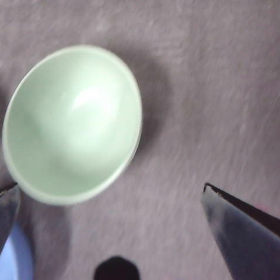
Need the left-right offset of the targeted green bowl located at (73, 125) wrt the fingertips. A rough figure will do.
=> 42 millimetres to the left
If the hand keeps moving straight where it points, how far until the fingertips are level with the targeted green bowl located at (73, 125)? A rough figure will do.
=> 157 millimetres
